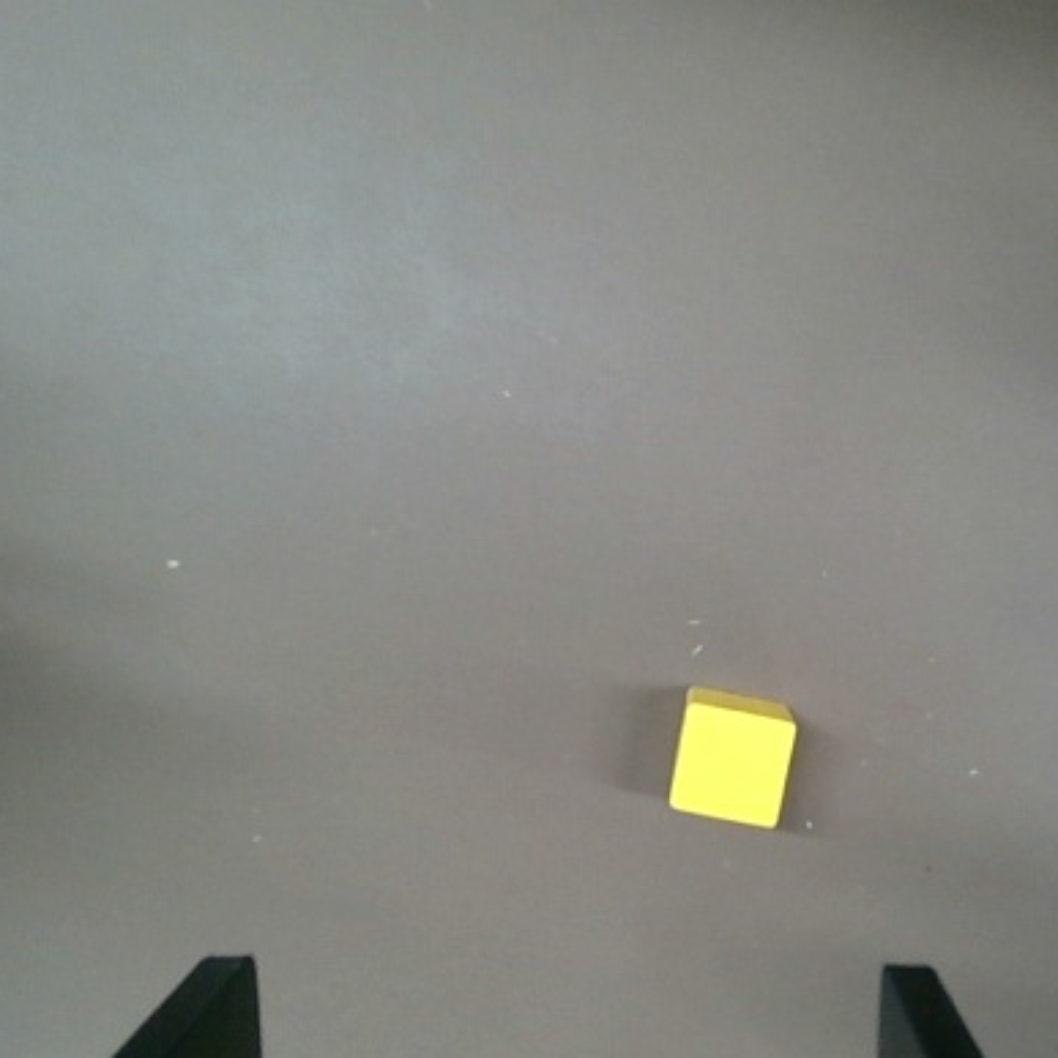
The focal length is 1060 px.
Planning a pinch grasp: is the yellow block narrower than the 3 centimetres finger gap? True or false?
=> false
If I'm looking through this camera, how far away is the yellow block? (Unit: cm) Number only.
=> 48.6
